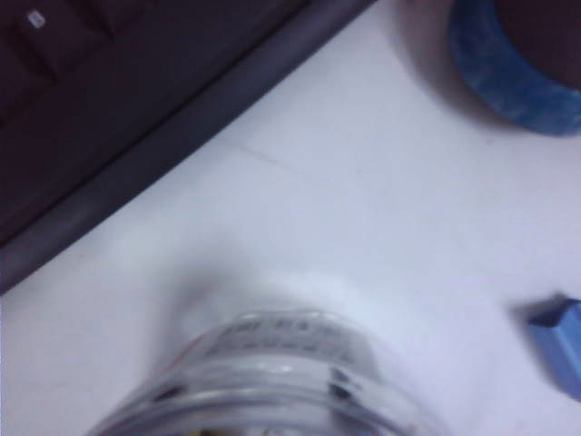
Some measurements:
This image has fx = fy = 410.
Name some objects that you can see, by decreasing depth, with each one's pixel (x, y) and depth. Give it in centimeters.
- blue plastic object: [556, 331]; 11.4 cm
- black keyboard: [99, 99]; 10.8 cm
- blue plastic object: [487, 61]; 10.4 cm

